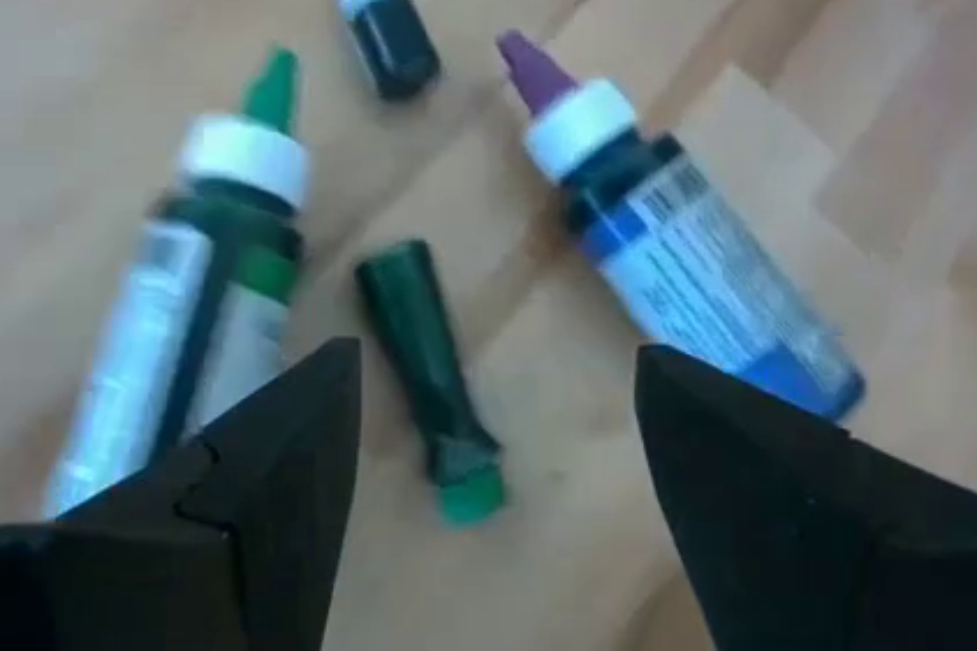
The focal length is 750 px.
Horizontal position check: is the green bottle seen at (191,346) right or left of the tiny dark bottle seen at (403,61) in the image?
left
Considering only the image's vertical axis, to reach the tiny dark bottle seen at (403,61), which way does the green bottle seen at (191,346) need to move?
up
